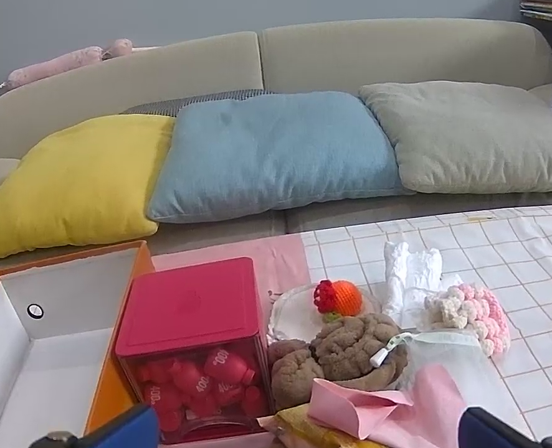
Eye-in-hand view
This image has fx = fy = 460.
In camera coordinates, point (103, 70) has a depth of 139.3 cm.
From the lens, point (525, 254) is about 59.8 cm away.
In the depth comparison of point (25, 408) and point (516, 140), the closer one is point (25, 408).
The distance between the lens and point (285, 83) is 135.6 cm.
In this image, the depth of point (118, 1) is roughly 141.2 cm.
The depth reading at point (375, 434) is 28.7 cm.
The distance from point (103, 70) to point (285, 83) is 58.9 cm.
